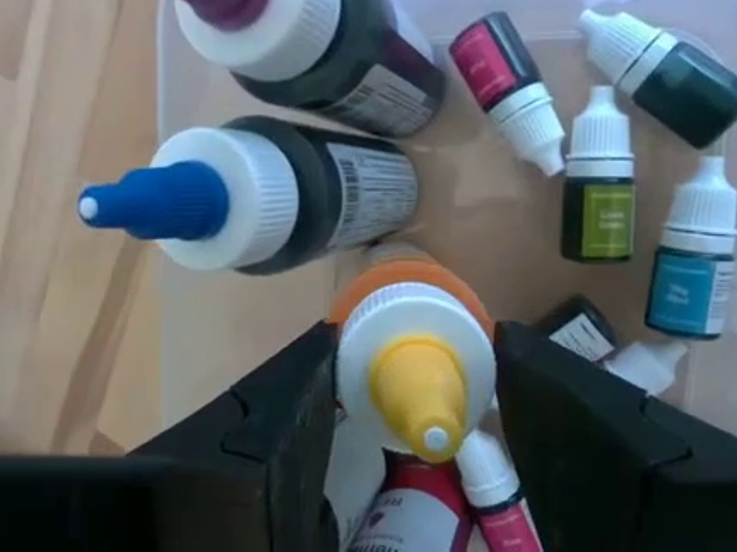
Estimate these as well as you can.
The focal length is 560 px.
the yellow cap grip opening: 0.6 in.
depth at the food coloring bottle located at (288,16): 3.8 in.
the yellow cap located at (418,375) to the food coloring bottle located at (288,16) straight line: 2.5 in.
